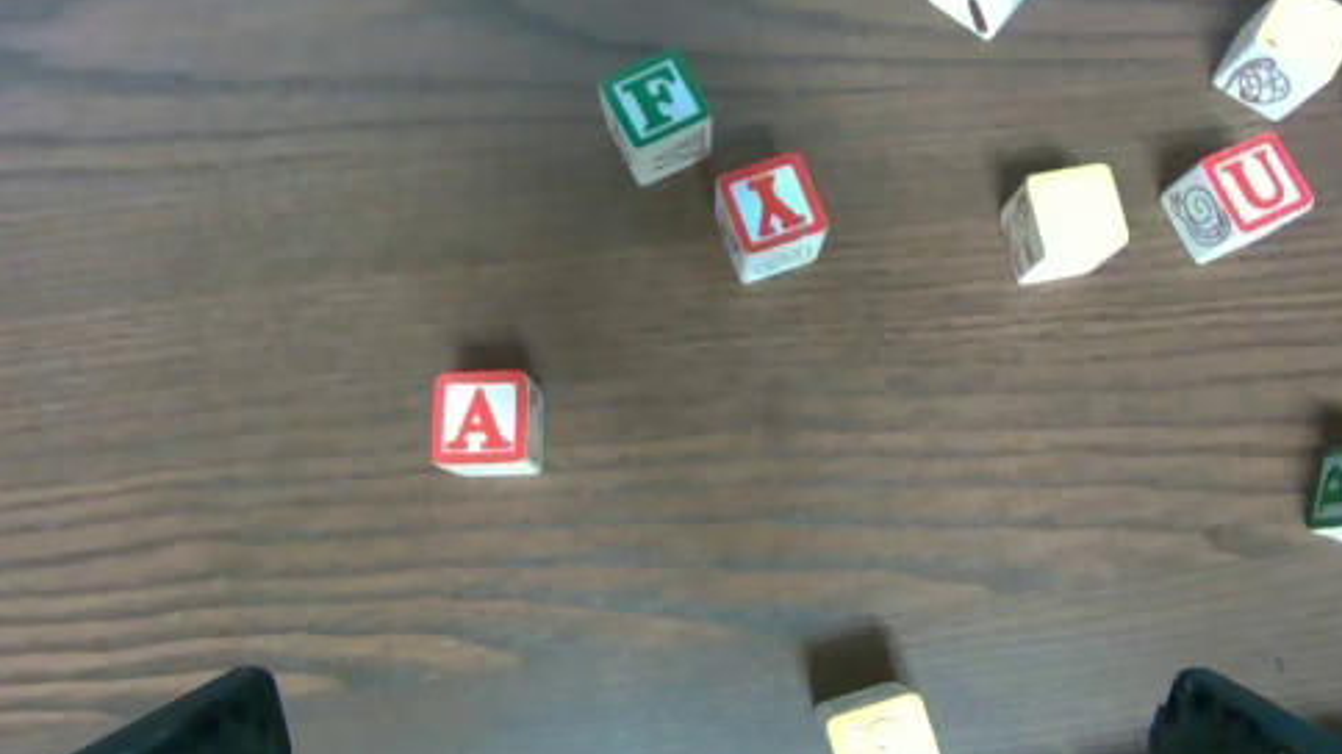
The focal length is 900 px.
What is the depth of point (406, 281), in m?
0.327
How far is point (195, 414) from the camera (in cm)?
31.8
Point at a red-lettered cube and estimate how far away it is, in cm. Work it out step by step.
Location: (489, 444)
Endpoints: (433, 424), (542, 424)
Apparent span = 542 − 433 = 109 px
Real span ≈ 3.4 cm
Distance from the camera = focal length × real span ÷ apparent span = 900 × 3.4 ÷ 109 = 28.1 cm
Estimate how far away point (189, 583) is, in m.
0.307
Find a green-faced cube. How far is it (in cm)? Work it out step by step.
Location: (655, 101)
Endpoints: (633, 66), (684, 168)
Apparent span = √((684 − 633)² + (168 − 66)²) = 114 px
Real span ≈ 3.9 cm
Distance from the camera = focal length × real span ÷ apparent span = 900 × 3.9 ÷ 114 = 30.8 cm
